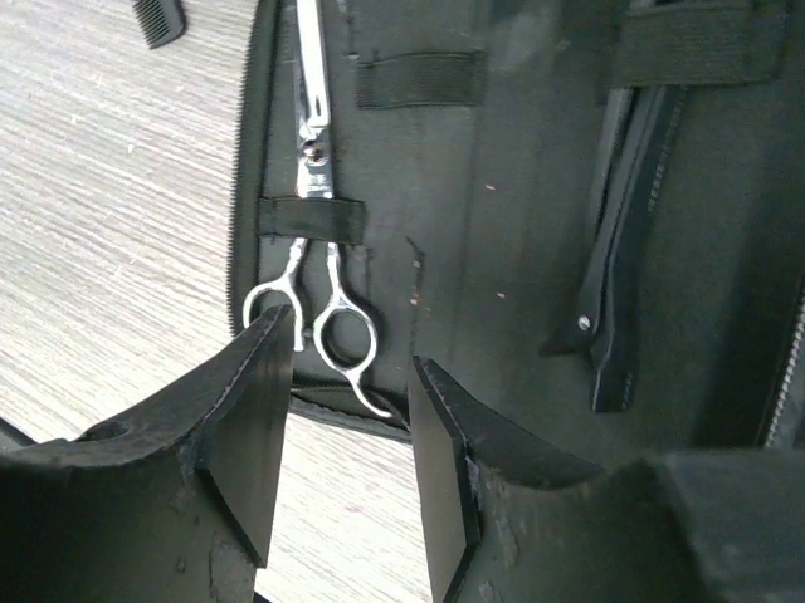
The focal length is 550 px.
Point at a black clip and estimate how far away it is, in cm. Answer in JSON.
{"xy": [611, 289], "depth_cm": 16.0}
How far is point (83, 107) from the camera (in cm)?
24.2
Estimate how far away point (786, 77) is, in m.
0.140
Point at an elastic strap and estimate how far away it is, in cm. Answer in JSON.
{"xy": [312, 217], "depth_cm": 19.4}
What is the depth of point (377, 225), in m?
0.192
